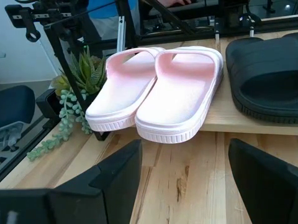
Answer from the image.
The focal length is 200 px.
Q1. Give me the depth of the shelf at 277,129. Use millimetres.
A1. 216 millimetres

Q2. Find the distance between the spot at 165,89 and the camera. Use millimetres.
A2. 292 millimetres

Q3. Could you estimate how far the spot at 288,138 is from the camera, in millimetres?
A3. 256 millimetres

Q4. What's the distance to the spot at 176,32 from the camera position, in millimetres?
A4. 738 millimetres

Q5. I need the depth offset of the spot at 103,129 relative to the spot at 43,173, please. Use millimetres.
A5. -48 millimetres

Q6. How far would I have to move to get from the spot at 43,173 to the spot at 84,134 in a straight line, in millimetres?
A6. 87 millimetres

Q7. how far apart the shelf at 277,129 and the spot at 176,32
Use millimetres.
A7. 611 millimetres

